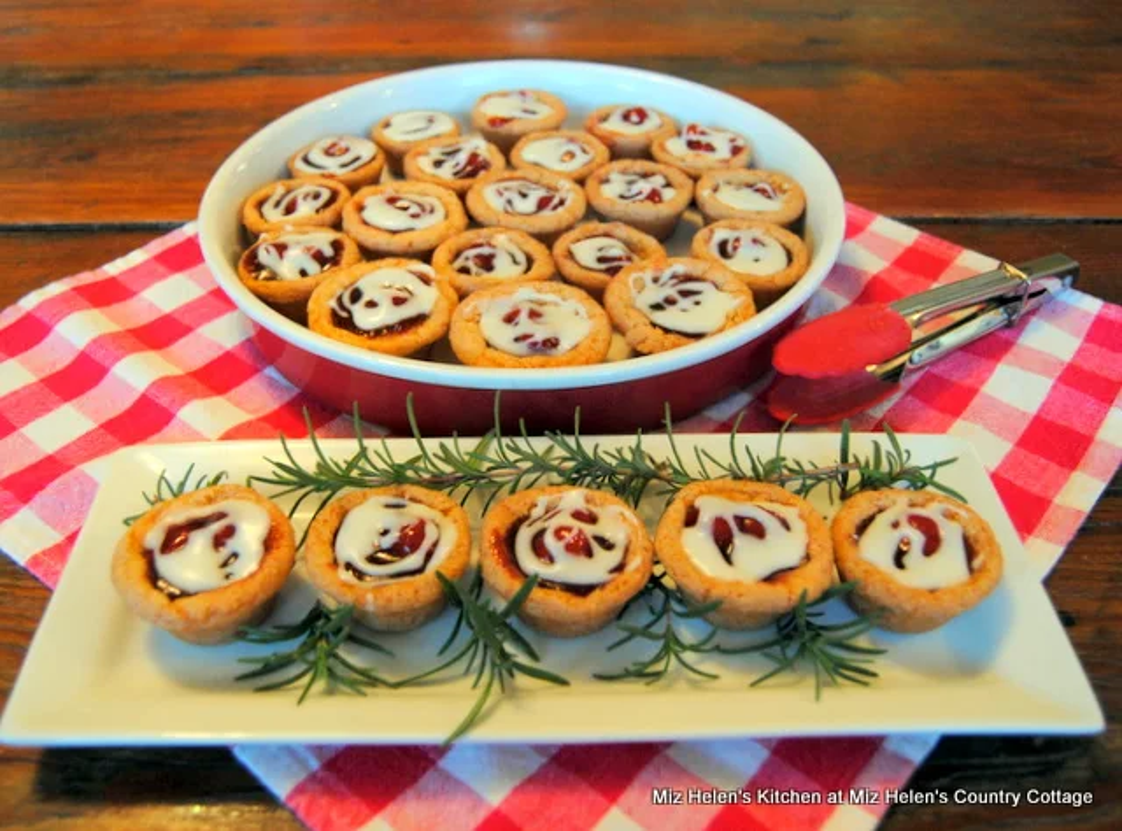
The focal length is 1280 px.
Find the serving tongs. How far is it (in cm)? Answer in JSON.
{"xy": [900, 339], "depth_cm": 46.0}
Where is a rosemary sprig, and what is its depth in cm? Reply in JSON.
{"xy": [486, 647], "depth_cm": 36.0}
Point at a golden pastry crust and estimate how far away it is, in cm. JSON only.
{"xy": [214, 602], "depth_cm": 36.2}
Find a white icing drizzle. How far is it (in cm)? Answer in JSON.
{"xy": [209, 544], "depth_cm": 37.8}
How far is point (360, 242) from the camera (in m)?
0.514
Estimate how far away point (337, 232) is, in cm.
51.7
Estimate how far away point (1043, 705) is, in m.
0.352
